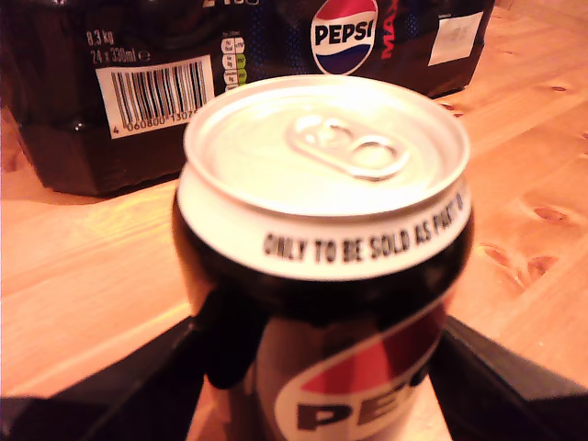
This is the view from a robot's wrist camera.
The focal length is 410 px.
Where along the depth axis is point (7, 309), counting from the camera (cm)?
17.6 centimetres.
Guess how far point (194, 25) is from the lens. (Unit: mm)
209 millimetres.
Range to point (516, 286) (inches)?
8.7 inches.
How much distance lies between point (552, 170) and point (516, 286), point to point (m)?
0.143 metres.
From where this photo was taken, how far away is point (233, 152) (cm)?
7.8 centimetres.
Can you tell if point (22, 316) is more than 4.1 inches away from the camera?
Yes.
